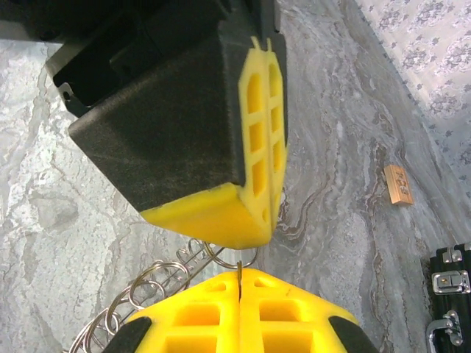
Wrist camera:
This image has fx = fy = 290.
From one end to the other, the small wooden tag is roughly sixty-two millimetres.
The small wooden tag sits four hundred nineteen millimetres from the camera.
